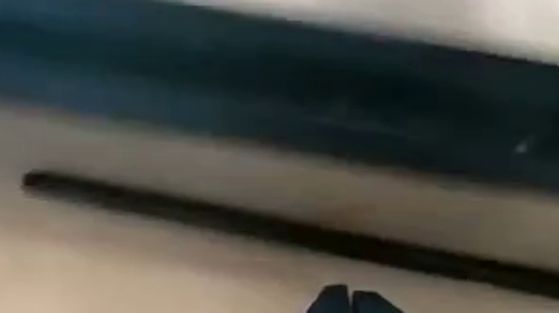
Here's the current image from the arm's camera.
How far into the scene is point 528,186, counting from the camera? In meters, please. 0.090 meters
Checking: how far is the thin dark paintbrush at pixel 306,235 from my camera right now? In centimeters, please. 10.1 centimeters
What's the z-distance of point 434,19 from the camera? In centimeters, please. 8.4 centimeters
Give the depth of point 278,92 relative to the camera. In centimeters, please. 8.8 centimeters
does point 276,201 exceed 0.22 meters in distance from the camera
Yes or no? No
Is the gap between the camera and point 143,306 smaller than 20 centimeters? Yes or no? Yes
